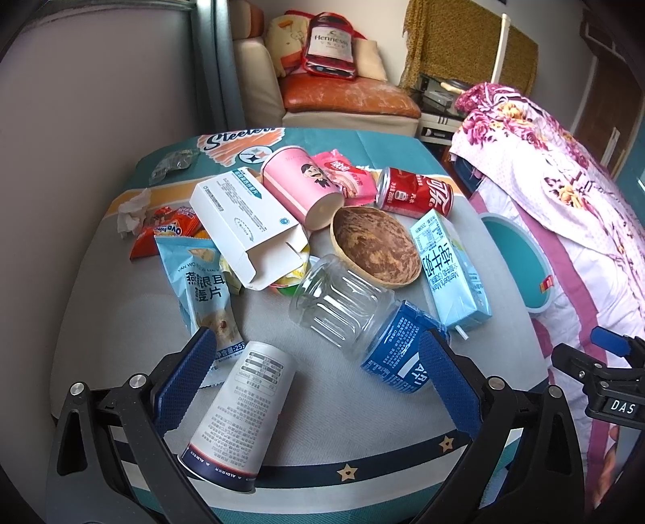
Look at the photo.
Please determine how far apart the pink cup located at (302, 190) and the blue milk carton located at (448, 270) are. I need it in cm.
16.2 cm

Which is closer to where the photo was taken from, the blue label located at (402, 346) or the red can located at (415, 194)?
The blue label

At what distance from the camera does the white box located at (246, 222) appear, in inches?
8.7 in

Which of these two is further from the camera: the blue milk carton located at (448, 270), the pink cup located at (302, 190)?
The pink cup

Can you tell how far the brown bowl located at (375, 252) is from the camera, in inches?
10.7 in

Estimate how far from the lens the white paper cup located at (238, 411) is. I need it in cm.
13.2 cm

